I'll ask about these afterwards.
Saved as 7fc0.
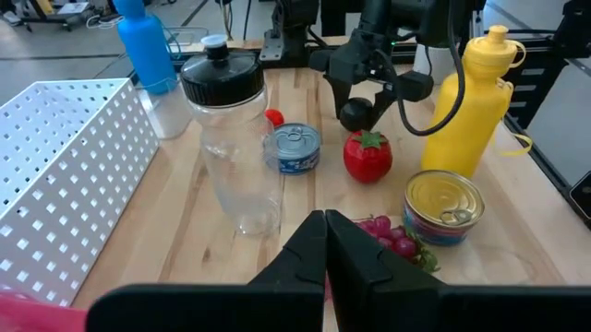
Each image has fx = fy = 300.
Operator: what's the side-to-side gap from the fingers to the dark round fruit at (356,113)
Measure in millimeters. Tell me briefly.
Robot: 79 mm to the right, more or less.
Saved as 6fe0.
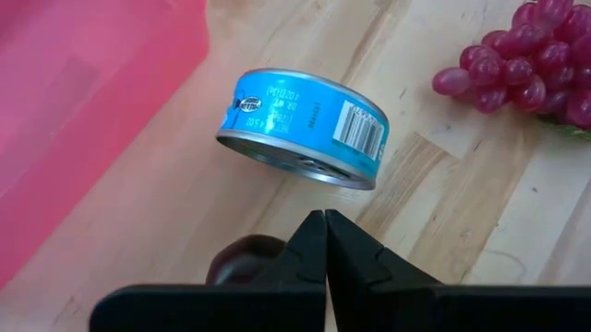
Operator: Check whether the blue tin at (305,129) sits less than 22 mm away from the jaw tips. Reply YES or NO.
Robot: NO.
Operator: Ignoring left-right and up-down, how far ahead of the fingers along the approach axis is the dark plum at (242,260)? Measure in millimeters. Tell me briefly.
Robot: 34 mm along the approach axis.
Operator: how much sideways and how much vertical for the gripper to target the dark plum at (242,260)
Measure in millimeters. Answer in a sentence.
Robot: That's 39 mm to the left and 43 mm down.
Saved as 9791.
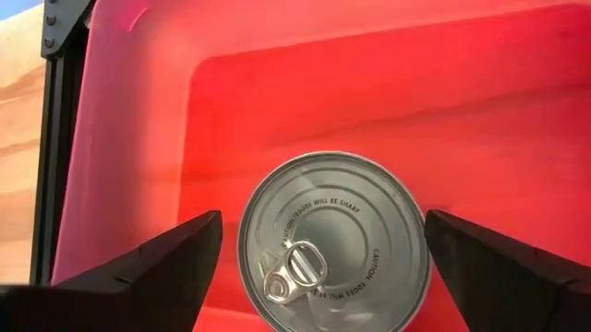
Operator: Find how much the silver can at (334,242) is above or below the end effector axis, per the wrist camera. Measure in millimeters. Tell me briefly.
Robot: 15 mm down relative to the gripper axis.
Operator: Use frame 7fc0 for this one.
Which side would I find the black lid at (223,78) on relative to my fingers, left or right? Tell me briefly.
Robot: Left.
